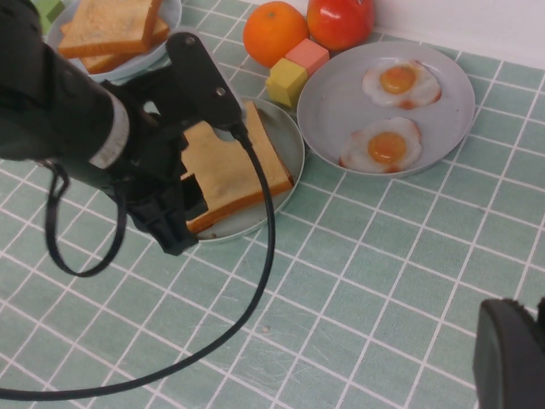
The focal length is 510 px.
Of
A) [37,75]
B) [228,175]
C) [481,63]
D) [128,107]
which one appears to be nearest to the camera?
[37,75]

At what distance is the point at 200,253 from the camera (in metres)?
0.521

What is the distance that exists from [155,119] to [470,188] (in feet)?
0.996

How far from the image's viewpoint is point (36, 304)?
1.742 feet

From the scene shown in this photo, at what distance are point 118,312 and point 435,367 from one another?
295mm

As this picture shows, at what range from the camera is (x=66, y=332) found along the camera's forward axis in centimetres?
50.6

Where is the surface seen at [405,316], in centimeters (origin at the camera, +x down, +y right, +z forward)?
(9.7, 11.5, 43.7)

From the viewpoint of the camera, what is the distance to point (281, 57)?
1.991 ft

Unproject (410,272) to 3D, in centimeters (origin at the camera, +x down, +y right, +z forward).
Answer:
(6.2, 12.5, 45.9)

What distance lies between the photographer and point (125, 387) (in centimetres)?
45.7

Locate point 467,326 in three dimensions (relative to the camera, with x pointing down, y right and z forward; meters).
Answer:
(0.103, 0.164, 0.421)

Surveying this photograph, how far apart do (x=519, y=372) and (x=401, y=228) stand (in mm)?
411

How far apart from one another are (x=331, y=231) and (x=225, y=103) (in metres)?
0.195

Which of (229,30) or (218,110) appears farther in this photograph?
(229,30)

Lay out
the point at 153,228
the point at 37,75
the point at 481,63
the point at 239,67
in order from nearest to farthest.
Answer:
the point at 37,75 < the point at 153,228 < the point at 481,63 < the point at 239,67

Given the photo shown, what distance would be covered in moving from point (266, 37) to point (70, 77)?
343mm

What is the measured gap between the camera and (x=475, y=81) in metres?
0.563

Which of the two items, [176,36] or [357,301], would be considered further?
[357,301]

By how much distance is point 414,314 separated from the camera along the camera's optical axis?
43.7 cm

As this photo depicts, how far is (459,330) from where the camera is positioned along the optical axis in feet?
1.379

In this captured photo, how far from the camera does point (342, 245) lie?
0.489 meters

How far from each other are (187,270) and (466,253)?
10.49 inches

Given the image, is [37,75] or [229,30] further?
[229,30]
